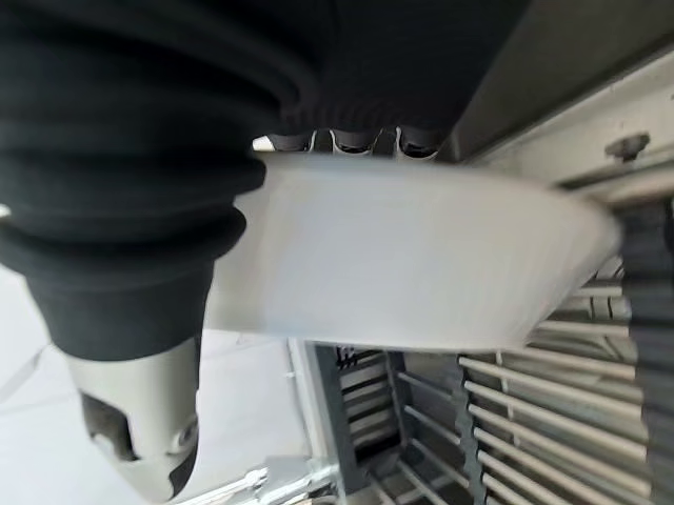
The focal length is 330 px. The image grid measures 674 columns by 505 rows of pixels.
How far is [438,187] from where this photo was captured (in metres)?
0.09

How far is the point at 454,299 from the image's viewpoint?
10.7 cm

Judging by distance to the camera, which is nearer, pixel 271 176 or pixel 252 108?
pixel 252 108

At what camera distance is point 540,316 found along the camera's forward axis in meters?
0.12

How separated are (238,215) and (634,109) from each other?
0.692 ft

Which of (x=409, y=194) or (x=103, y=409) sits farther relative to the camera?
(x=409, y=194)

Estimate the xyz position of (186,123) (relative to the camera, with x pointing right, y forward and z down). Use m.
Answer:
(-0.018, 0.044, -0.019)

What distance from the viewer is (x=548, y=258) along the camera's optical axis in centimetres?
10.5

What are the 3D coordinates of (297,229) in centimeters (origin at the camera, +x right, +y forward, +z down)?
(-0.7, 9.3, -1.1)

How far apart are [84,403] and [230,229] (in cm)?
4.9

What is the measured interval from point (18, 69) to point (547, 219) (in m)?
0.12

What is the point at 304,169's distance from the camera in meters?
0.09

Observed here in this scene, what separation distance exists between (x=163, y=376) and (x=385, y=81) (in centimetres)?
7.4

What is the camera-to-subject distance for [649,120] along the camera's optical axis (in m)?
0.16

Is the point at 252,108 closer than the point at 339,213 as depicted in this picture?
Yes

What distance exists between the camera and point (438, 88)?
0.07m

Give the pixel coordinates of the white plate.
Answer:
(421, 263)

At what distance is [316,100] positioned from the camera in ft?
0.23
